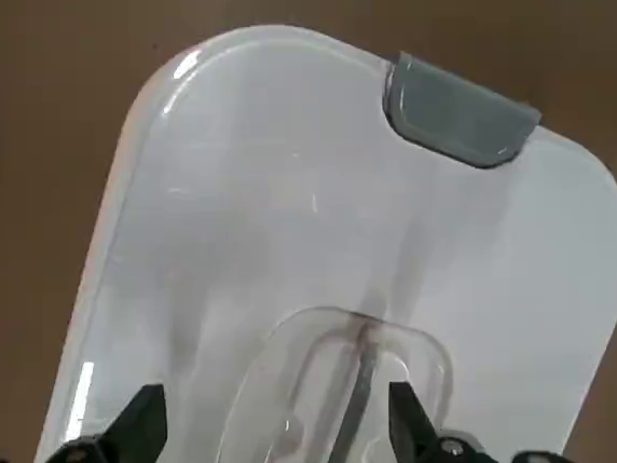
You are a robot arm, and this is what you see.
Seen from the camera, pixel (269, 178) lies at a depth of 0.163 m.
Along the camera's viewing axis, pixel (517, 188) is 0.179 m out.
The image puts pixel (142, 216) at a depth of 0.156 m.
The depth of pixel (424, 389) is 0.188 m.
Straight-line distance, pixel (269, 178) to pixel (14, 203): 0.243 m.
Pixel (78, 268) lies at roughly 0.312 m from the camera.
